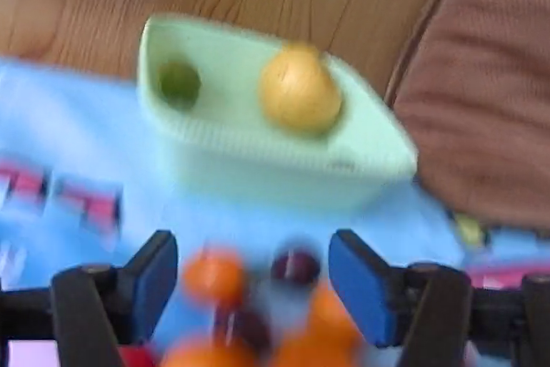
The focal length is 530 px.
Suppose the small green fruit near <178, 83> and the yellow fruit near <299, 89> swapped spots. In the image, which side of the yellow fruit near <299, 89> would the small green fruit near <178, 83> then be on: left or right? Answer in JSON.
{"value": "right"}
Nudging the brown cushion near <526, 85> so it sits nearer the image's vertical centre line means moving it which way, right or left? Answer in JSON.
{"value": "left"}
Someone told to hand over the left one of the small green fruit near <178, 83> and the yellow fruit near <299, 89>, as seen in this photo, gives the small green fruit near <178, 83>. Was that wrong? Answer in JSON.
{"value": "no"}
